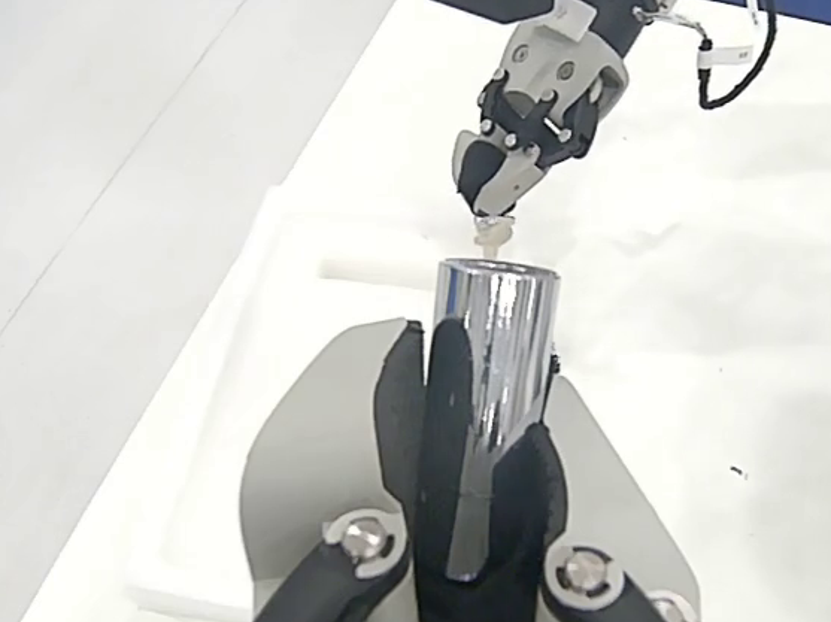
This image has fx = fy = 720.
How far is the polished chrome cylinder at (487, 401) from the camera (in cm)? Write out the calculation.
Real size ≈ 5.2 cm
Opposite edges: (471, 577), (500, 261)
Apparent size = √((500 - 471)² + (577 - 261)²) = 317 px
Distance = focal length × real size / apparent size = 720 × 5.2 / 317 = 11.8 cm
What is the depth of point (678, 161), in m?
0.610
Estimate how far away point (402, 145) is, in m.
0.609
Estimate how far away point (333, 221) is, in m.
0.522
